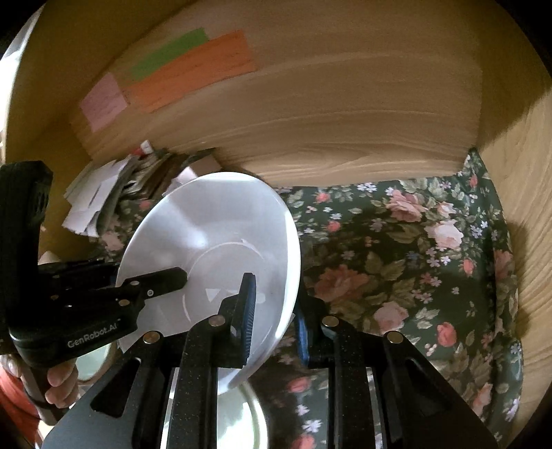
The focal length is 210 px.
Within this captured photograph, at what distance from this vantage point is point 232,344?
70 millimetres

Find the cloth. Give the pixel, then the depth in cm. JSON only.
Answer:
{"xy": [397, 263], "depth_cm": 20.9}

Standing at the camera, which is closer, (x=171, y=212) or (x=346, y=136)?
(x=171, y=212)

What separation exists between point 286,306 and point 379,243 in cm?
19.5

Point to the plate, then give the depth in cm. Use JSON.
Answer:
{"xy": [221, 235], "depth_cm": 16.8}

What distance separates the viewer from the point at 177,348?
0.222ft

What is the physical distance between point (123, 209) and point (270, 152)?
249 millimetres

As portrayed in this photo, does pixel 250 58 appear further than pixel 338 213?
No

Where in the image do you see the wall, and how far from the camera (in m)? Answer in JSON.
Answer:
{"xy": [345, 104], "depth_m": 0.226}

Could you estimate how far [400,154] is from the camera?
25.8 centimetres

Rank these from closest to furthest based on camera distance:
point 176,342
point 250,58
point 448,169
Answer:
point 176,342
point 250,58
point 448,169

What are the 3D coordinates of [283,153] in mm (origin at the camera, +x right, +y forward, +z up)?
(18, 307, 113)

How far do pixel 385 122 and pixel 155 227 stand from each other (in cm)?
29.4

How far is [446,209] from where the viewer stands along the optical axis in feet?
0.766

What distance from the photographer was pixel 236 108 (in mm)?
262

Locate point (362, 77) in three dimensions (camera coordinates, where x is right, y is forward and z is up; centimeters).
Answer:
(11.0, 19.2, 18.2)

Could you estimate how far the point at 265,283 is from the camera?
137 millimetres

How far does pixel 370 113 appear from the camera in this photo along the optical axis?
22.7 cm

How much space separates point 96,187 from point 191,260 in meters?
0.295

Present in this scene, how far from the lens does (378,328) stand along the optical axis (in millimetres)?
172
